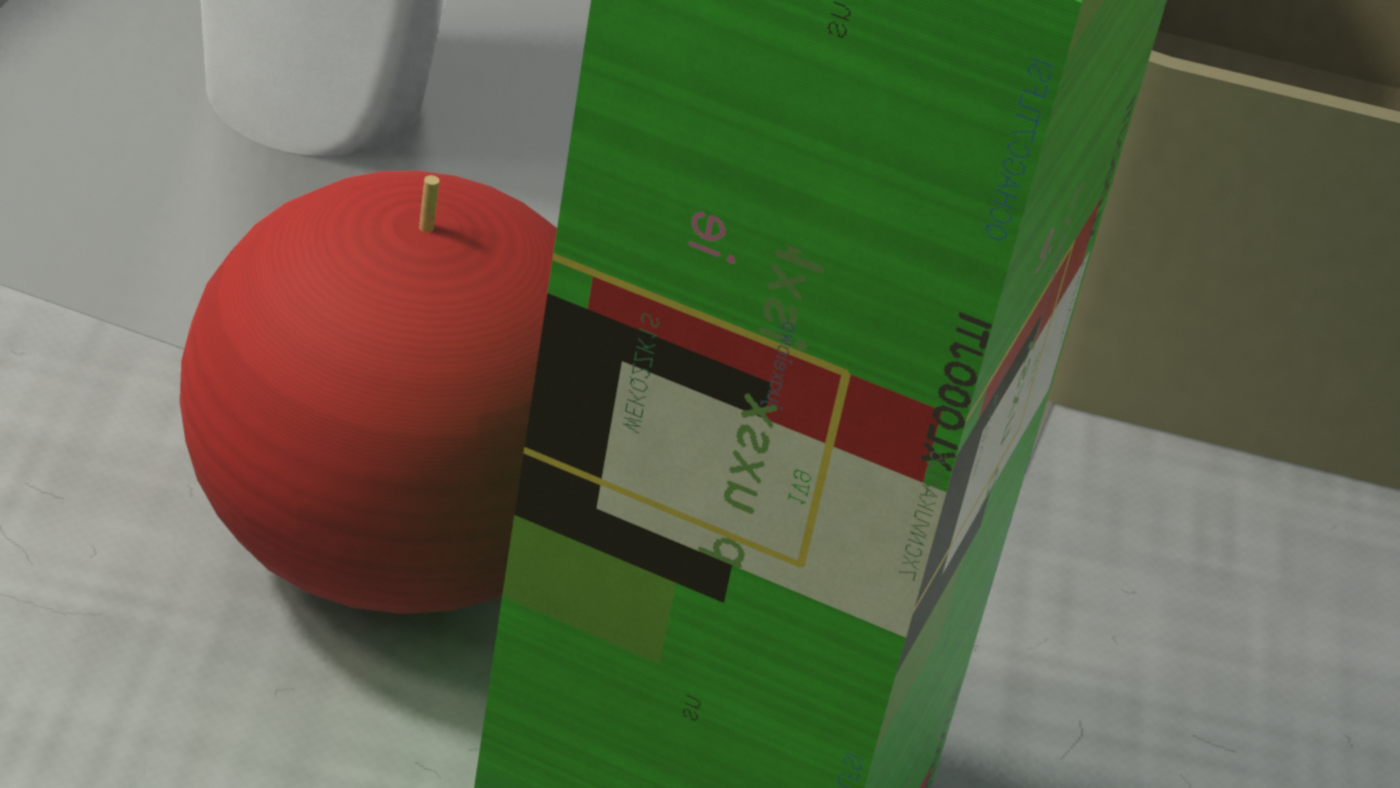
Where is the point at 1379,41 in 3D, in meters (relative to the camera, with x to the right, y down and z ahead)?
(0.165, -0.085, 0.706)

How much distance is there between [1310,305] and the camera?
576 mm

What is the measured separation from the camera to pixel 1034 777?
1.714 feet

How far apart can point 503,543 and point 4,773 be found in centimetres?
9.2

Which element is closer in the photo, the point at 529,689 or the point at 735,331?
the point at 735,331

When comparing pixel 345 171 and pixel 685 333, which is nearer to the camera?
pixel 685 333

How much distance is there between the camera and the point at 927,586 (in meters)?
0.410

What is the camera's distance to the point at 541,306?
0.494 metres

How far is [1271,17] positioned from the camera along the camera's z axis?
0.708 meters

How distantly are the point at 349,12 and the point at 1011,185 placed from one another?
27.4 centimetres

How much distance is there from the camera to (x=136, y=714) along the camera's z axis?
1.647 feet

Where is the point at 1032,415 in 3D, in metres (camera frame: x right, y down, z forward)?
(0.051, 0.003, 0.449)

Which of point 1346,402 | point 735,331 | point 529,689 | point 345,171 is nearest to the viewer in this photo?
point 735,331

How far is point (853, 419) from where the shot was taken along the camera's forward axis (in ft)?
1.282

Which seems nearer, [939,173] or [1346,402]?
[939,173]

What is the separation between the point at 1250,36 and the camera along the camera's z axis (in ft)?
2.336

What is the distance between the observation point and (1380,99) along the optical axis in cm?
70.8

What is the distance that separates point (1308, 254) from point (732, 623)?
0.196 meters

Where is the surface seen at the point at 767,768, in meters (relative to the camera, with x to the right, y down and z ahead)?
(0.010, 0.056, 0.435)

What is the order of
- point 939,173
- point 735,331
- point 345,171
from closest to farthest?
point 939,173 < point 735,331 < point 345,171

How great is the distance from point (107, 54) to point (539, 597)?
26.1 centimetres

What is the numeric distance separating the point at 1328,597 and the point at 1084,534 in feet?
0.161
